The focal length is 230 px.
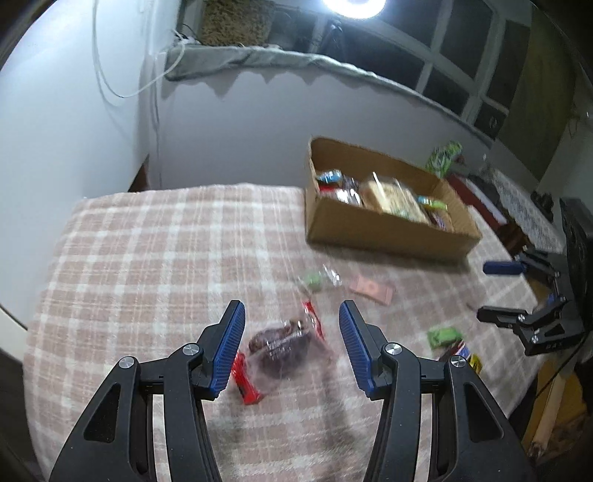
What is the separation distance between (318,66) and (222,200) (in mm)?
539

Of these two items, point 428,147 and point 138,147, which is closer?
point 138,147

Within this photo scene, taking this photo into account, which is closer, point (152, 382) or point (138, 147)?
point (152, 382)

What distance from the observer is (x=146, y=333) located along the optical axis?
0.150 meters

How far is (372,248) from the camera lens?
25.9 cm

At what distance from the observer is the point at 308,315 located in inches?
7.33

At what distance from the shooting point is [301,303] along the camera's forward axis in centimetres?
20.2

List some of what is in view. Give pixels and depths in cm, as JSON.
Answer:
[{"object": "pink packet", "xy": [371, 289], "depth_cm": 22.2}, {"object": "cardboard box", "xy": [386, 237], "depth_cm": 24.2}, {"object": "small green candy", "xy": [315, 280], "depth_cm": 22.2}]

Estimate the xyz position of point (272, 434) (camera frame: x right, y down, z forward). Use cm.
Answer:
(-1.4, 13.1, 12.0)

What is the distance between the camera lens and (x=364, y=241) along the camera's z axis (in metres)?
0.250

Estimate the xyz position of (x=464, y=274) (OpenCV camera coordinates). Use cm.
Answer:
(26.5, 4.3, 27.6)

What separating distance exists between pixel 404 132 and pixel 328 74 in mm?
387

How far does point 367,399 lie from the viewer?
0.484 feet

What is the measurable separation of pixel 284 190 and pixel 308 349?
0.220 m

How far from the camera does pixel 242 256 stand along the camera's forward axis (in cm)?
22.3

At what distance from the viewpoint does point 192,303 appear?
180 mm

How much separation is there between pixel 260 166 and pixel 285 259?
1.872 feet

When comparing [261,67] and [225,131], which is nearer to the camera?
[261,67]
